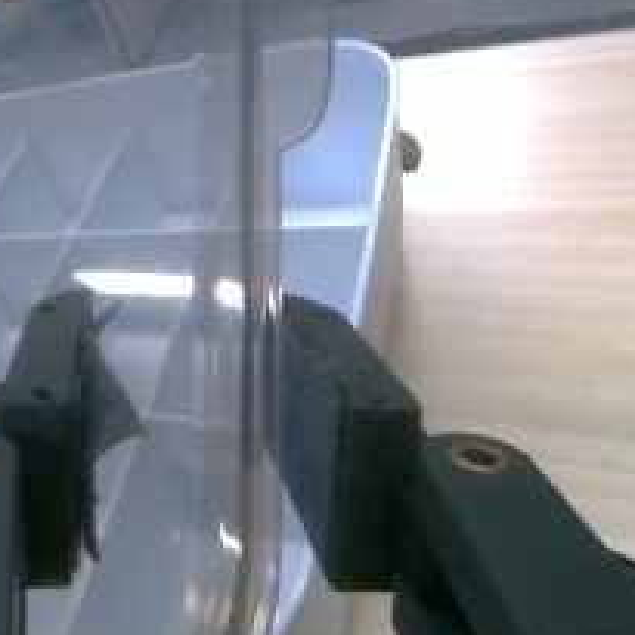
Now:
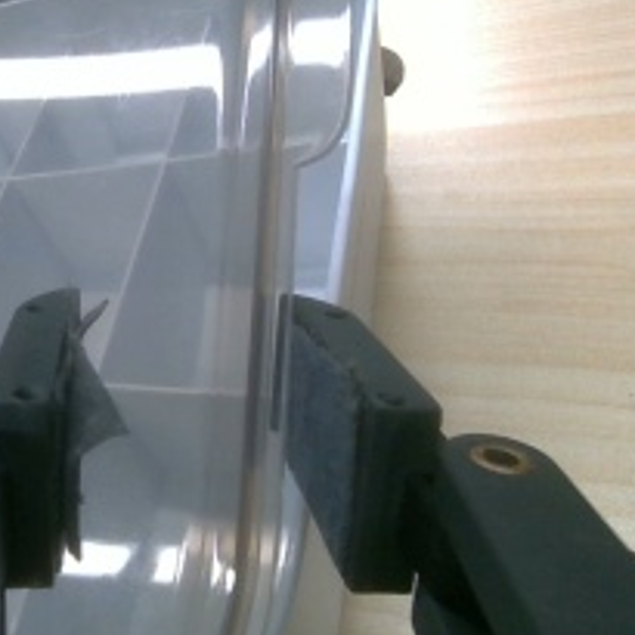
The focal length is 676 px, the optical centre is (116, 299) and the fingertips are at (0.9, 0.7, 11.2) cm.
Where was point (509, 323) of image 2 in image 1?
[501, 387]
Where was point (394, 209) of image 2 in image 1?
[408, 280]
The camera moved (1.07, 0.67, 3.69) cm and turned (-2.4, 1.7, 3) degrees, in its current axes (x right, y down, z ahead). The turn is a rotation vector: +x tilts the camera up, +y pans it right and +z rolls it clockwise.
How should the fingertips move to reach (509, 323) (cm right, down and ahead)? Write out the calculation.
Match in image 1: (501, 387)
Lens distortion: small
Without the rotation = (501, 387) rotated by (2.4, -1.7, -3) degrees = (477, 338)
Disparity in x = 477 − 509 = -32 px
Pixels from centre = 477 − 116 = 361 px
Depth = (focal length × move right − pixels from centre × move ahead) / disparity = (676 × 1.07 − 361 × 3.69) / (-32) = (723.32 − 1332.09) / (-32) = -608.77 / (-32) = 19.0 cm
Right of the camera = (x − centre x) × depth / focal length = (509 − 116) × 19.0 / 676 = 11.0 cm
Down from the camera = (y − centre y) × depth / focal length = (323 − 299) × 19.0 / 676 = 0.7 cm
Offset = (right, down, depth) − fingertips = (11.0, 0.7, 19.0) − (0.9, 0.7, 11.2) = (10.1, 0.0, 7.8) cm
Would closing now pinch that exact spot? no
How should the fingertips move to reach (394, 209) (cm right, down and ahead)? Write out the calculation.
Match in image 1: (408, 280)
Lens distortion: small
Without the rotation = (408, 280) rotated by (2.4, -1.7, -3) degrees = (383, 237)
Disparity in y = 237 − 209 = 28 px
Pixels from centre = 237 − 299 = -62 px
Depth = (focal length × move down − pixels from centre × move ahead) / disparity = (676 × 0.67 − (-62) × 3.69) / 28 = (452.92 − (-228.78)) / 28 = 681.7 / 28 = 24.3 cm
Right of the camera = (x − centre x) × depth / focal length = (394 − 116) × 24.3 / 676 = 10.0 cm
Down from the camera = (y − centre y) × depth / focal length = (209 − 299) × 24.3 / 676 = -3.2 cm
Offset = (right, down, depth) − fingertips = (10.0, -3.2, 24.3) − (0.9, 0.7, 11.2) = (9.1, -3.9, 13.1) cm
Would closing now pinch that exact spot? no
